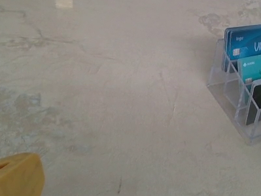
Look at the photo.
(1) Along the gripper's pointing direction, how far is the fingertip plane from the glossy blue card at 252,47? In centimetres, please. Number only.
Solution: 25.0
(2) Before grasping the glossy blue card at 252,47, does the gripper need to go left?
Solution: Nope
